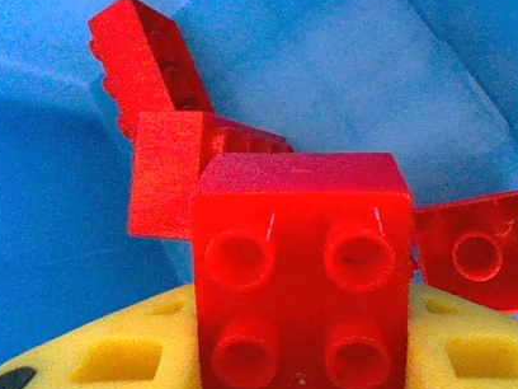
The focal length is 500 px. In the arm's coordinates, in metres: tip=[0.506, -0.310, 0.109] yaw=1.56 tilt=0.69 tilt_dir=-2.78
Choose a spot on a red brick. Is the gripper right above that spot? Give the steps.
Red brick: at (304, 286)
Where the gripper would land: (303, 312)
Error right in the image ≈ 0.007 m
Error up in the image ≈ 0.008 m
Image right, in the arm's axes = (cos(yaw), sin(yaw)) = (cos(1.56), sin(1.56)) = (0.011, 1.000)
Image up, in the arm's axes = (-sin(yaw), cos(yaw)) = (-1.000, 0.011)
Move = error right × image right + error up × image up = 0.007 × (0.011, 1.000) + 0.008 × (-1.000, 0.011) = (-0.008, 0.007) m
New position = tip + move = (0.506, -0.310) + (-0.008, 0.007) = (0.498, -0.303) m
Distance to move = √((-0.008)² + 0.007²) = 0.011 m
Lined up (within 0.02 m)? 0.011 < 0.02, so yes
